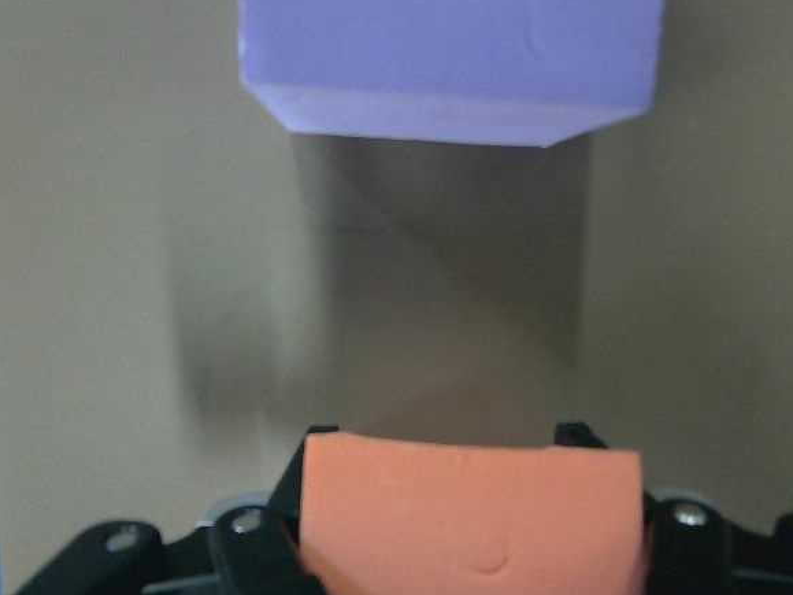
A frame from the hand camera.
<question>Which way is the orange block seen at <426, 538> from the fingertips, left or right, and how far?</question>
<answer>0.6 centimeters to the left</answer>
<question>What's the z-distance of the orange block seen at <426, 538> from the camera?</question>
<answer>11.0 centimeters</answer>
